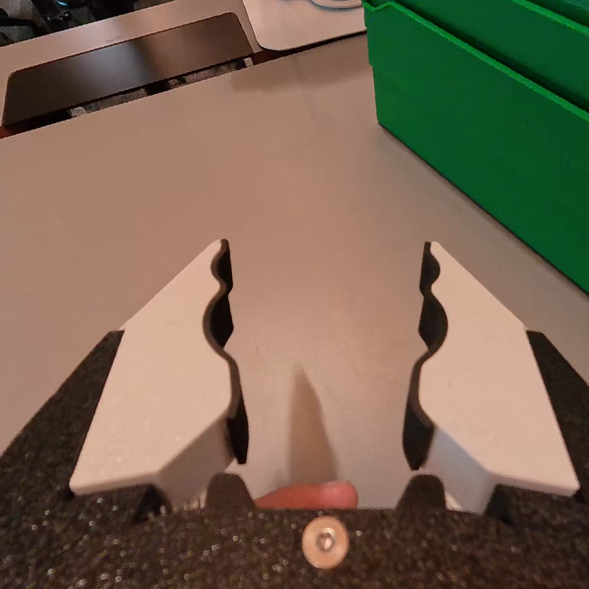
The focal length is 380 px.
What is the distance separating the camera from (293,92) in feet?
1.15

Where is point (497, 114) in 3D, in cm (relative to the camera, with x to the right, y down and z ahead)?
(10.9, -9.7, 18.9)

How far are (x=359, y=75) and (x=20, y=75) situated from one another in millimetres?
366

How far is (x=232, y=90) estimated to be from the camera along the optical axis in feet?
1.20

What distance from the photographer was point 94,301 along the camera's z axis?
0.28 meters

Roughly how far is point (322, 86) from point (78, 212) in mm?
238

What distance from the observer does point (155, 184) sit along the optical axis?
320mm

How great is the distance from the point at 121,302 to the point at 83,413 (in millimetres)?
210

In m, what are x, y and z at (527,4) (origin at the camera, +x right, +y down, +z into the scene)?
(0.099, -0.122, 0.147)

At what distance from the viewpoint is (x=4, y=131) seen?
1.291 feet

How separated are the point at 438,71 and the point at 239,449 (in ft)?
0.75

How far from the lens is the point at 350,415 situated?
20.9 centimetres

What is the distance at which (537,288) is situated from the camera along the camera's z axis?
0.22 metres

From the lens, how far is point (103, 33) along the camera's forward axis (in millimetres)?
452

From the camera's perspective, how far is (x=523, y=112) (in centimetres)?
17.4

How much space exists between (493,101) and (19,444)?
22.9cm

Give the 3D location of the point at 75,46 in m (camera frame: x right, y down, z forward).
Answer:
(-0.243, -0.281, 0.445)

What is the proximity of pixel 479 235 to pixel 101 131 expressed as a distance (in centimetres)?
34.4
